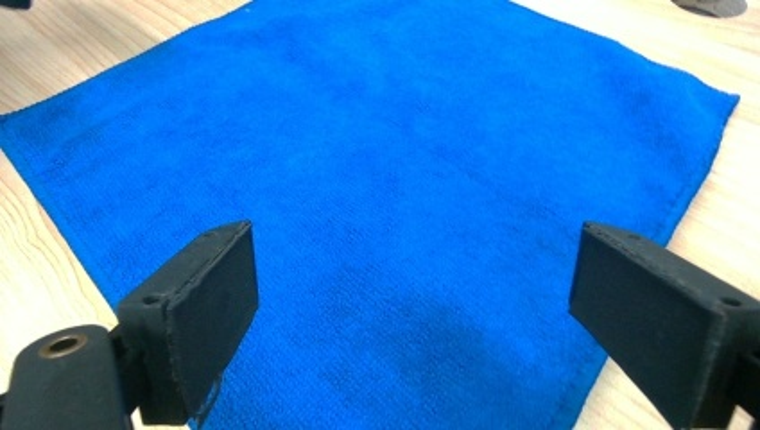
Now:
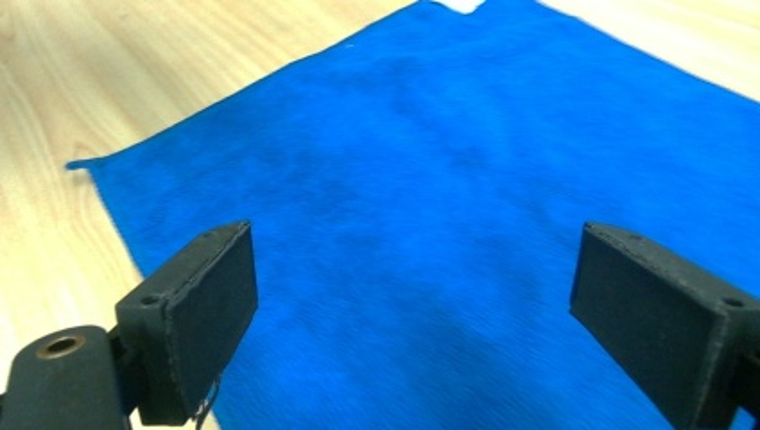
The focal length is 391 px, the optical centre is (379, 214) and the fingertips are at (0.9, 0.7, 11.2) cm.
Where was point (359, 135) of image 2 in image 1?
[251, 82]
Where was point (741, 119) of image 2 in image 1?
[598, 55]
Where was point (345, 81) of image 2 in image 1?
[240, 40]
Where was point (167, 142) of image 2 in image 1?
[70, 99]
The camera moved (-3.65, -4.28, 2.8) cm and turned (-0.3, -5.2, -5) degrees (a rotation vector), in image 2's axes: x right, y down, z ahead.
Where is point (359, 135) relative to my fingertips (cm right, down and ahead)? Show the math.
In image 1: (251, 82)
Lens distortion: small
Without the rotation = (251, 82) rotated by (0.3, 5.2, 5) degrees = (301, 74)
Disparity in y = 74 − 135 = -61 px
Pixels from centre = 74 − 214 = -140 px
Depth = (focal length × move down − pixels from centre × move ahead) / disparity = (391 × (-4.28) − (-140) × 2.8) / (-61) = (-1673.48 − (-392)) / (-61) = -1281.48 / (-61) = 21.0 cm
Right of the camera = (x − centre x) × depth / focal length = (359 − 379) × 21.0 / 391 = -1.1 cm
Down from the camera = (y − centre y) × depth / focal length = (135 − 214) × 21.0 / 391 = -4.2 cm
From the fingertips = (right, down, depth) − fingertips = (-1.1, -4.2, 21.0) − (0.9, 0.7, 11.2) = (-2.0, -4.9, 9.8) cm
Would the fingertips close on that exact spot? no
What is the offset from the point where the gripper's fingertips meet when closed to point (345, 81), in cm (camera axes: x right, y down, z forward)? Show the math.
In image 1: (240, 40)
Lens distortion: small
Without the rotation = (240, 40) rotated by (0.3, 5.2, 5) degrees = (294, 32)
Disparity in x = 294 − 345 = -51 px
Pixels from centre = 294 − 379 = -85 px
Depth = (focal length × move right − pixels from centre × move ahead) / disparity = (391 × (-3.65) − (-85) × 2.8) / (-51) = (-1427.15 − (-238)) / (-51) = -1189.15 / (-51) = 23.3 cm
Right of the camera = (x − centre x) × depth / focal length = (345 − 379) × 23.3 / 391 = -2.0 cm
Down from the camera = (y − centre y) × depth / focal length = (81 − 214) × 23.3 / 391 = -7.9 cm
From the fingertips = (right, down, depth) − fingertips = (-2.0, -7.9, 23.3) − (0.9, 0.7, 11.2) = (-2.9, -8.6, 12.1) cm
Would the fingertips close on that exact spot? no
